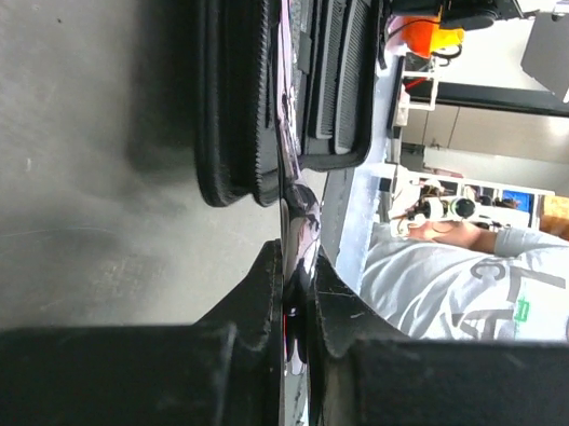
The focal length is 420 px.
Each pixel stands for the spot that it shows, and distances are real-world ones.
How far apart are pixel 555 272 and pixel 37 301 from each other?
1.18 m

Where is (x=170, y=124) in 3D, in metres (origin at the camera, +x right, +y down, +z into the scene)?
(-0.035, -0.027, 0.131)

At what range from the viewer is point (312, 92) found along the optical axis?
204 millimetres

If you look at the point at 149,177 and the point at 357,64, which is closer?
the point at 149,177

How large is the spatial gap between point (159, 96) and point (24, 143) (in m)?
0.05

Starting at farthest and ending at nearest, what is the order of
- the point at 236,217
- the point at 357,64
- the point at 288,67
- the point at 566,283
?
the point at 566,283 → the point at 357,64 → the point at 236,217 → the point at 288,67

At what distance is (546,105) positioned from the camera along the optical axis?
3.86 meters

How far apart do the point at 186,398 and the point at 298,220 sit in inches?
3.12

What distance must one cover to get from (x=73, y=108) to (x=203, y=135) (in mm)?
38

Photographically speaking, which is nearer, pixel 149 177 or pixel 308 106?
pixel 149 177

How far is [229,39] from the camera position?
0.402 feet

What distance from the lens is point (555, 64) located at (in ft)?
3.35

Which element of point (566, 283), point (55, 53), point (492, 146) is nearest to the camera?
point (55, 53)

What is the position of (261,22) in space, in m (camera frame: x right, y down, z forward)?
(-0.007, -0.055, 0.119)

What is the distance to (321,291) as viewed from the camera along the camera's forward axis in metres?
0.10

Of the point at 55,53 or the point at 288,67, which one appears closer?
the point at 55,53

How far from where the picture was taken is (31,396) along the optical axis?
0.03 meters

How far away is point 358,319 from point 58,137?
74 millimetres

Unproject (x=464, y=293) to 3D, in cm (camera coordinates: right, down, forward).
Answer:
(43.8, 19.6, 101.6)

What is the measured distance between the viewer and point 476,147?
4.15 metres

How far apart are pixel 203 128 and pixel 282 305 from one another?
58mm

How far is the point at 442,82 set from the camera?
411.9cm

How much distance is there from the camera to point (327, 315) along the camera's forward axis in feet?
0.28
